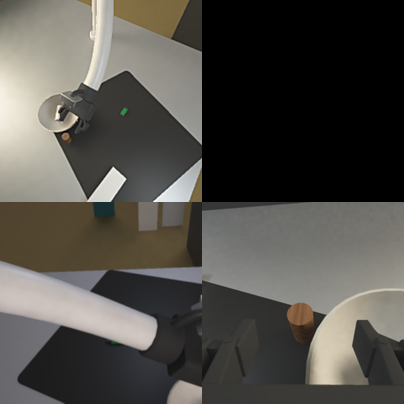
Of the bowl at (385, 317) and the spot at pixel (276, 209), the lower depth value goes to the bowl at (385, 317).
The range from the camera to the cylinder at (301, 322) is 0.132 metres.
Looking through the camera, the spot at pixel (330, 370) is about 0.134 metres away.
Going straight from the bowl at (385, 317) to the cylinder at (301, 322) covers 0.096 metres.
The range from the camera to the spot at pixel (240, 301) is 0.214 metres.
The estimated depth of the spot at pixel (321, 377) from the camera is 0.123 metres.
